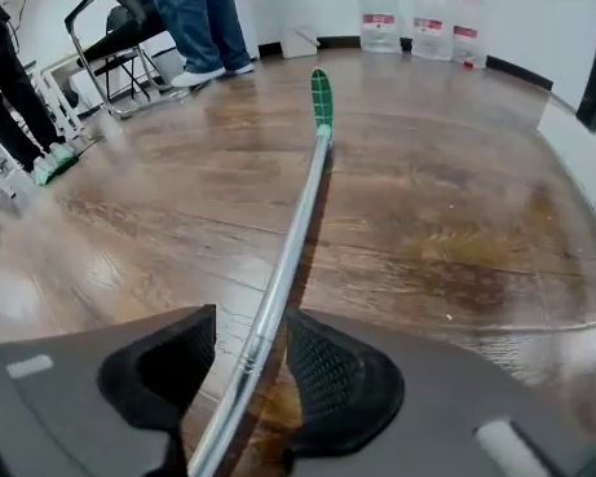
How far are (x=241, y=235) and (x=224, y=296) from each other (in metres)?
0.076

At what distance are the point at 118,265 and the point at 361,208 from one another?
33.9 cm

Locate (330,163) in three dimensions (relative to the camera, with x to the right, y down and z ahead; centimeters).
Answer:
(5.3, -11.4, 29.4)

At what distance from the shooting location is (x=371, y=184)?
0.265 meters

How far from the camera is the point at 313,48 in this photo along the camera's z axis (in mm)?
892

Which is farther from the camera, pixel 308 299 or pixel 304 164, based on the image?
pixel 304 164

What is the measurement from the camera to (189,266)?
0.207m

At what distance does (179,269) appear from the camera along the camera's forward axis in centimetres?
20.5

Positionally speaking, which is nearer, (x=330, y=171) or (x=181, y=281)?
(x=181, y=281)

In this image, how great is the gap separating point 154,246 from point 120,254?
2.52 inches

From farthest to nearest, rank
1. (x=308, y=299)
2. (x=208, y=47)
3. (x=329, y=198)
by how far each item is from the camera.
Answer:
1. (x=208, y=47)
2. (x=329, y=198)
3. (x=308, y=299)

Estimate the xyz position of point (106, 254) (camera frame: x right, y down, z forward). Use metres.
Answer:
(-0.291, 0.033, 0.216)

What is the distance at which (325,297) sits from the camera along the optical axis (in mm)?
186

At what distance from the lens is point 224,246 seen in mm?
222

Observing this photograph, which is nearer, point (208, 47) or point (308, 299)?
point (308, 299)

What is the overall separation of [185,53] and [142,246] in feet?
3.323

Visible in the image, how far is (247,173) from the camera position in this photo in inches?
11.63

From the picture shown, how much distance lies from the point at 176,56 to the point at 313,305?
1.848 m

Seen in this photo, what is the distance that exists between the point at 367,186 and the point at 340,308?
165 mm

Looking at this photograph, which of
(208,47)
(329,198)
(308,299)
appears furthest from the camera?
(208,47)

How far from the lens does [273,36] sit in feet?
3.411

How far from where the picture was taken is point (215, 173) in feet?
0.989

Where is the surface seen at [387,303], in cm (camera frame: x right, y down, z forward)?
(8.4, 6.0, 18.0)
